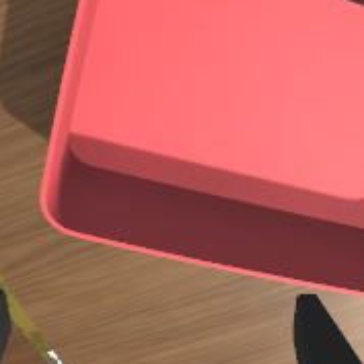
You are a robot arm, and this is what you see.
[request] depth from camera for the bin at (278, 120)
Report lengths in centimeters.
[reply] Depth: 37.4 cm.
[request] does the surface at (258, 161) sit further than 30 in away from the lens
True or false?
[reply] False
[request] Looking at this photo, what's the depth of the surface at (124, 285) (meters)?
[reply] The camera is 0.441 m from the surface at (124, 285).
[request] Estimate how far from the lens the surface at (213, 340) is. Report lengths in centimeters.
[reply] Depth: 46.8 cm.
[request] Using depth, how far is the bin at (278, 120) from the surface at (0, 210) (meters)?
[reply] About 0.192 m.
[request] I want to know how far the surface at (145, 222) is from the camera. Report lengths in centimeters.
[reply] The camera is 35.2 cm from the surface at (145, 222).
